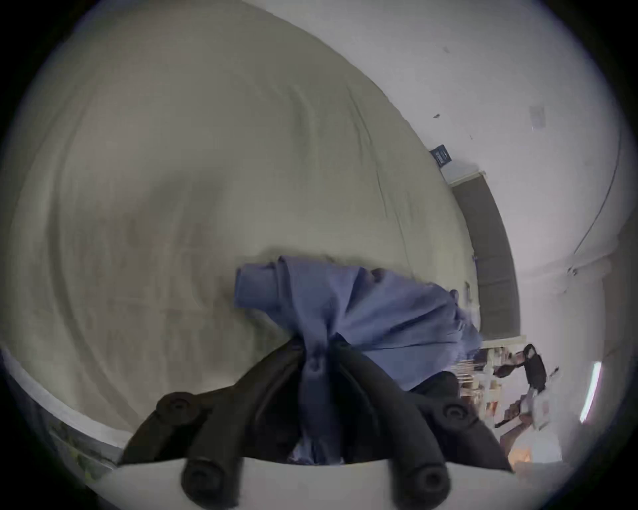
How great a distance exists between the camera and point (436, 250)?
0.40m

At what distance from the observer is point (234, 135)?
12.4cm

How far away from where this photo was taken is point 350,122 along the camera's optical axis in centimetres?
25.5

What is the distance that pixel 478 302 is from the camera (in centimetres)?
81.0

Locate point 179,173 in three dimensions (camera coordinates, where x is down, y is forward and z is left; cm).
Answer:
(-5.4, 9.3, 9.1)

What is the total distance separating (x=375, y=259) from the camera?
211mm

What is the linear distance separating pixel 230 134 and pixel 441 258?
1.677ft

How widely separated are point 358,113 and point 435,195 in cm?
44.9

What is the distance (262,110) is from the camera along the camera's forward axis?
0.480ft

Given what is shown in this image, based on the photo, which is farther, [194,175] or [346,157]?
[346,157]

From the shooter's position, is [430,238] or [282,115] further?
[430,238]

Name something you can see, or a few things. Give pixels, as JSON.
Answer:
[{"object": "cloth", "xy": [318, 362]}]

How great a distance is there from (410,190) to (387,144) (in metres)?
0.12

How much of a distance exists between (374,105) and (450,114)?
808mm

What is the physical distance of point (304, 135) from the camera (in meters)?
0.18

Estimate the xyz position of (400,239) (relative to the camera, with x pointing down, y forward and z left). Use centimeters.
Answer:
(-2.5, 26.7, -12.2)

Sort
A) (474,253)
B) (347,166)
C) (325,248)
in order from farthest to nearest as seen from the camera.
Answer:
1. (474,253)
2. (347,166)
3. (325,248)

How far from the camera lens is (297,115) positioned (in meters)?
0.18
